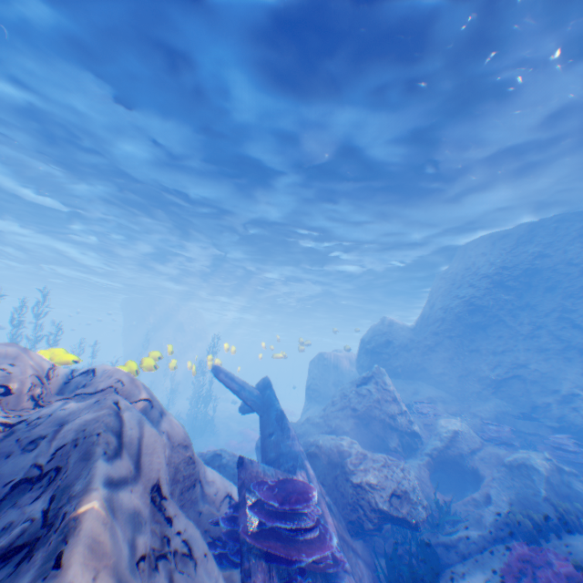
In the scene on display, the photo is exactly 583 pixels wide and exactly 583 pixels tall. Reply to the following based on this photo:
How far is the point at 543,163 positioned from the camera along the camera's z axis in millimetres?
10719

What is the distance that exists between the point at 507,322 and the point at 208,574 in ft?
51.4

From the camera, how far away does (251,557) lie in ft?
15.0

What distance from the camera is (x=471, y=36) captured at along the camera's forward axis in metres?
7.16

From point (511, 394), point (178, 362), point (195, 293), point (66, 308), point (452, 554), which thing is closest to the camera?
point (452, 554)

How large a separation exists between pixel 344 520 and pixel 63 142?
55.7ft

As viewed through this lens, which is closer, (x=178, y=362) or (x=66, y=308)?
(x=178, y=362)

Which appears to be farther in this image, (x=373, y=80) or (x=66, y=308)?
(x=66, y=308)

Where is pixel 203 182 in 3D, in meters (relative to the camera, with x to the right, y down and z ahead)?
(-4.18, -5.17, 13.85)

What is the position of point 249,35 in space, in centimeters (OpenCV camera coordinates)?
(-110, -669, 760)

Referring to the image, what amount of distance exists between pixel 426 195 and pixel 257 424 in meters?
24.6

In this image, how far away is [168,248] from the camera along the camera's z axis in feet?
72.6

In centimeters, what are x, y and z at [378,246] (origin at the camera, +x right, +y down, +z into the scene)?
(549, -285, 1841)

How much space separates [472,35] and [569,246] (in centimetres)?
1101

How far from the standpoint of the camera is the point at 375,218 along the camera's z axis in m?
15.3

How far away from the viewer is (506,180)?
38.6 feet

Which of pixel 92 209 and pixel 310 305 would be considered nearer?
pixel 92 209

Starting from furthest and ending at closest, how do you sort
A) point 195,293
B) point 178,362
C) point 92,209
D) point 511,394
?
point 178,362
point 195,293
point 92,209
point 511,394

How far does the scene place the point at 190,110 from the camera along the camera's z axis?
1002 centimetres

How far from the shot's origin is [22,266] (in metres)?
31.0

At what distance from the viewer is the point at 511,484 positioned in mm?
8633

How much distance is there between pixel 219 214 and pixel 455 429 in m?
15.2

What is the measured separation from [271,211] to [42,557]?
48.8 ft
